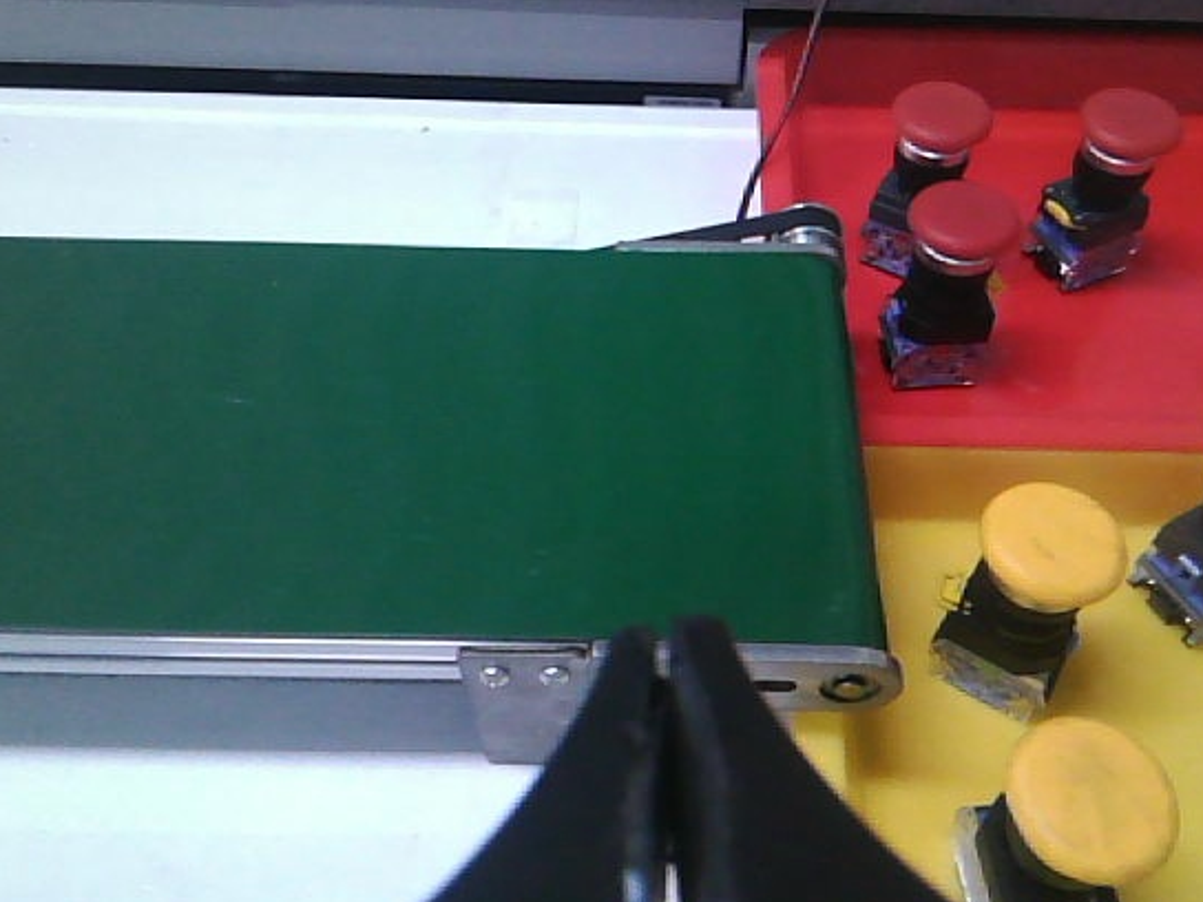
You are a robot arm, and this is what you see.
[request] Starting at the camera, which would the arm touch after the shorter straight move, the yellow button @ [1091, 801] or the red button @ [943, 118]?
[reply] the yellow button
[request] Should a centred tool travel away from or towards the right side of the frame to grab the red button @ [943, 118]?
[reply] towards
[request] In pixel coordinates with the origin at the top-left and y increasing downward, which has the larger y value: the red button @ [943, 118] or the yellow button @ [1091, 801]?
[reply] the yellow button
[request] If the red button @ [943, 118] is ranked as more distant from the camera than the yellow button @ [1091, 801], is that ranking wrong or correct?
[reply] correct
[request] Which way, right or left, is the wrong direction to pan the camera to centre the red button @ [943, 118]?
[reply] left
